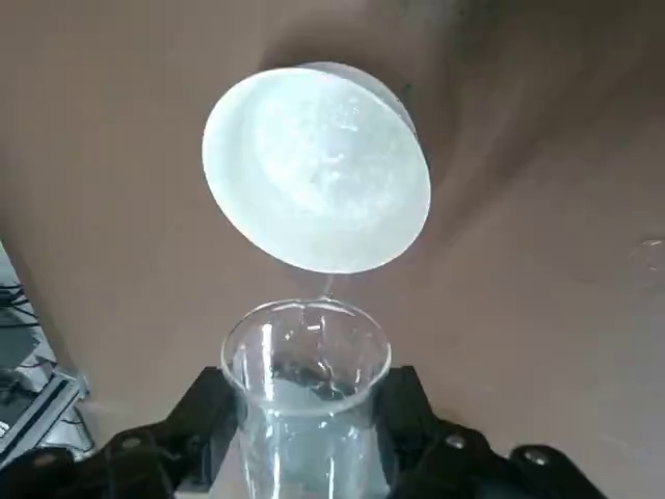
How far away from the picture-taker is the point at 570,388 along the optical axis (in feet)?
1.06

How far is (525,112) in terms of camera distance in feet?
0.63

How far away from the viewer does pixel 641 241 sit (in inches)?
8.75

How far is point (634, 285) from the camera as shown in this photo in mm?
243

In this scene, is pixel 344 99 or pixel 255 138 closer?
pixel 344 99

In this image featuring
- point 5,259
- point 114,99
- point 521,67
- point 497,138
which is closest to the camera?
point 521,67

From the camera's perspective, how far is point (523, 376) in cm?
33.0

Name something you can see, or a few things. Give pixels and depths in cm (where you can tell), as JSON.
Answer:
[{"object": "bowl", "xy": [316, 166], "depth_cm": 22.0}, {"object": "cup", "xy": [306, 386]}]

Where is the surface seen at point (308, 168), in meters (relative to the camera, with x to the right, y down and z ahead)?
(-0.015, -0.047, 0.222)

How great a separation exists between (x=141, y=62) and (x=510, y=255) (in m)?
0.25

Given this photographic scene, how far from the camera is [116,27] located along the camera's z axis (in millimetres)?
217

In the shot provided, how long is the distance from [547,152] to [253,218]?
162 millimetres

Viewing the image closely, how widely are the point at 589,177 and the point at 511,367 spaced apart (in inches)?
7.04

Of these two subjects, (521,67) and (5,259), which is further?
(5,259)

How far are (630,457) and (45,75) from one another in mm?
560

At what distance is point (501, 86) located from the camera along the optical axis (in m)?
0.19

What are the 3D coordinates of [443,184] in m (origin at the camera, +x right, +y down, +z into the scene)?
(0.062, -0.040, 0.230)

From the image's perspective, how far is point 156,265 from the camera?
1.175ft
